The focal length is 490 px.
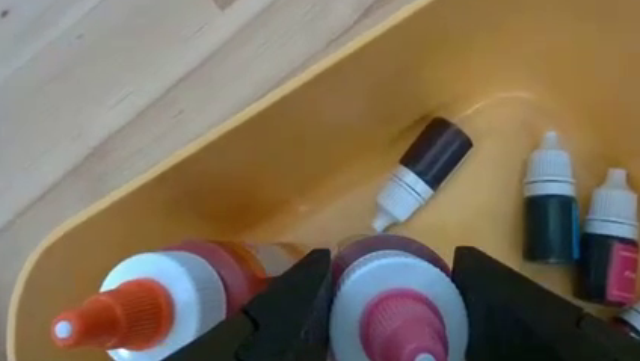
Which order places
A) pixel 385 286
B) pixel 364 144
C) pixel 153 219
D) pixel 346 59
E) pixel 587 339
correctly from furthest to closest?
pixel 364 144 > pixel 153 219 > pixel 346 59 > pixel 385 286 > pixel 587 339

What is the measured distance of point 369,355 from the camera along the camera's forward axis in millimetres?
87

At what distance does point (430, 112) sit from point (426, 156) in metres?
0.02

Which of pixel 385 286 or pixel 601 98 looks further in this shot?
pixel 601 98

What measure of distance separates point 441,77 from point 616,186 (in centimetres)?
7.5

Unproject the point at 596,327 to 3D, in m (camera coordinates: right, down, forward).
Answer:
(0.039, 0.020, 0.066)

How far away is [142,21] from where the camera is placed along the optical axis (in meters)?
0.24

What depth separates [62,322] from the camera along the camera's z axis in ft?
0.29

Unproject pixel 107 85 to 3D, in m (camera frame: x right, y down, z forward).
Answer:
(-0.101, -0.045, 0.235)

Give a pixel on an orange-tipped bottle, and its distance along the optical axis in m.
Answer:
[141,308], 0.100 m

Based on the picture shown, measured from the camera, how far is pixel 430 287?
9.0cm

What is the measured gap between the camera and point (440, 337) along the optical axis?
0.08m

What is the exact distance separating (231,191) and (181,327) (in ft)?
0.21

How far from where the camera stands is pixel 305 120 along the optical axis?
14.9 cm

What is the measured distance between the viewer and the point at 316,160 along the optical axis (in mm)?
178

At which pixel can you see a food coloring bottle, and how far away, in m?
(397, 323), 0.083 m

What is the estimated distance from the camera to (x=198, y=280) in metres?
0.11

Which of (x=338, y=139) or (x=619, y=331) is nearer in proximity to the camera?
(x=619, y=331)

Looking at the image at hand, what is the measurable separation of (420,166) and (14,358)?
0.14 metres
